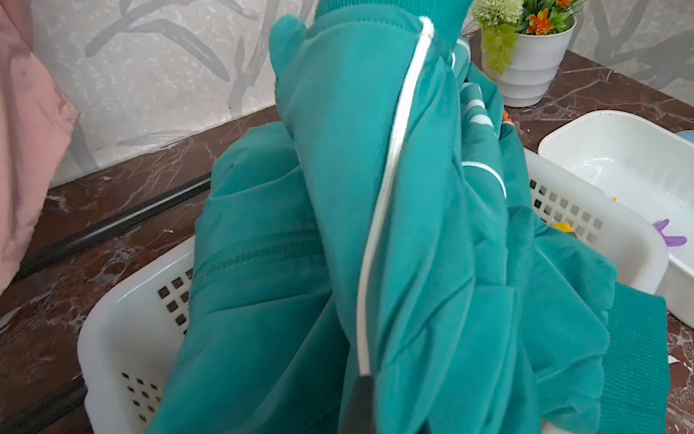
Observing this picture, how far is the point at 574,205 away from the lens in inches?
13.05

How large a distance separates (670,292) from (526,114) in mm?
313

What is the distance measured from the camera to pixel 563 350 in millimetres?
207

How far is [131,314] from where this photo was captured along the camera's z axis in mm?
306

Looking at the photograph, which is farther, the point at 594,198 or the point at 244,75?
the point at 244,75

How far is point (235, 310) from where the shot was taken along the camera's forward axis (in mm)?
218

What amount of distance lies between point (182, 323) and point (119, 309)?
0.05 meters

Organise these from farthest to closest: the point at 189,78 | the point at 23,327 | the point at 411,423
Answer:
the point at 189,78, the point at 23,327, the point at 411,423

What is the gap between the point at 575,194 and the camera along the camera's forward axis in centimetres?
32.8

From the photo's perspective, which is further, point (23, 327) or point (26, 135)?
point (23, 327)

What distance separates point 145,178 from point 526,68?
523 millimetres

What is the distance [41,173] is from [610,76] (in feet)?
2.50

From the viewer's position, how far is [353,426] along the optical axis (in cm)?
8.2

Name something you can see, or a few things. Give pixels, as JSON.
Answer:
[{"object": "teal jacket", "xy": [419, 199]}]

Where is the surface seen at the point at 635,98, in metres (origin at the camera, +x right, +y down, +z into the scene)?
(0.455, -0.174, 0.576)

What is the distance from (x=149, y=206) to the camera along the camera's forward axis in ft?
1.55

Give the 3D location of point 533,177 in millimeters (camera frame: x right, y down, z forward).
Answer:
(171, -34, 353)

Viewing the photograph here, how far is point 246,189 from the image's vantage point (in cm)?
27.5
